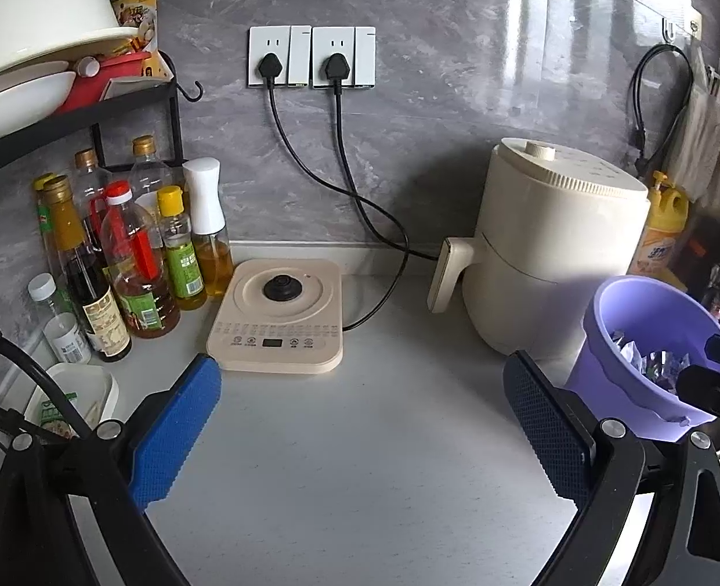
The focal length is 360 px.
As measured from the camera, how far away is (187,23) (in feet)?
1.146

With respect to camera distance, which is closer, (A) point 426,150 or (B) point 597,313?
(B) point 597,313

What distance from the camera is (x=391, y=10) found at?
36.6 cm

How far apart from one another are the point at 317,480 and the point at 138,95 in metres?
0.455

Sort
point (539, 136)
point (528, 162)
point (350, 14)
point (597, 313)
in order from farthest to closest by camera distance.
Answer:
point (539, 136)
point (350, 14)
point (528, 162)
point (597, 313)

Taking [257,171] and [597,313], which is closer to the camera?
[597,313]

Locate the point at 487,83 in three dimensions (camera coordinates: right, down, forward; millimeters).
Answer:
(189, -302, 432)

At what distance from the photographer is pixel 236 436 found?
0.346 meters

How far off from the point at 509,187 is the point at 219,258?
0.416 metres

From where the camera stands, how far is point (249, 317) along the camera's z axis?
460 millimetres

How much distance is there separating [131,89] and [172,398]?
0.376m

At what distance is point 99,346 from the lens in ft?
1.234

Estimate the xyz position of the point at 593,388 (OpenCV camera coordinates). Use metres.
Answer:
(0.217, 0.095, 0.275)

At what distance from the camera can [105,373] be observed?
0.360 meters

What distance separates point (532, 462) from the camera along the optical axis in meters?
0.326

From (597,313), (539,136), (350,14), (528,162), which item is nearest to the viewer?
(597,313)

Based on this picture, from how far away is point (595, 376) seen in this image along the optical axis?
0.271 meters

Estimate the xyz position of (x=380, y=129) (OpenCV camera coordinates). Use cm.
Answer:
(3.0, -23.4, 47.2)

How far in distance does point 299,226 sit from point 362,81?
0.812 feet

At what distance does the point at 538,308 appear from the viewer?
15.31 inches

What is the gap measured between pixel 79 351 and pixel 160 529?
26.7cm

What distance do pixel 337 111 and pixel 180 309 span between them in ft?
1.222

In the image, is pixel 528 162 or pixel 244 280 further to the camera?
pixel 244 280
